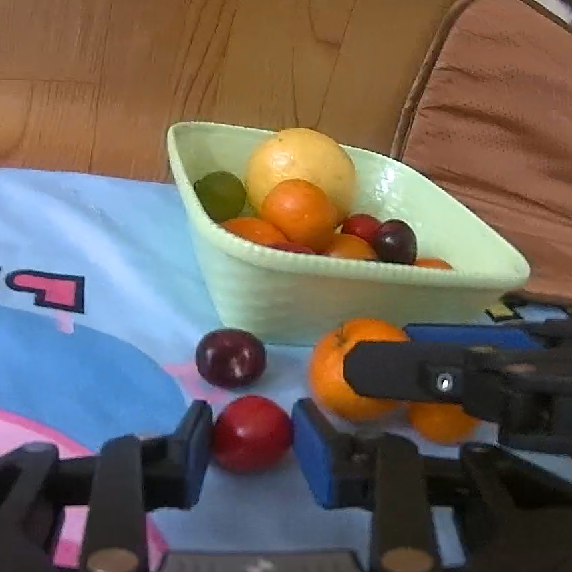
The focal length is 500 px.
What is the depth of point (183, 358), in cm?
19.7
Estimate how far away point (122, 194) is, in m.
0.302
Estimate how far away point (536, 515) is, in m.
0.065
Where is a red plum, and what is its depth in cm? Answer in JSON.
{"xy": [251, 435], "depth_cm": 14.6}
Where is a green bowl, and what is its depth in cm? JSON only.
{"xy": [355, 273], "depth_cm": 18.0}
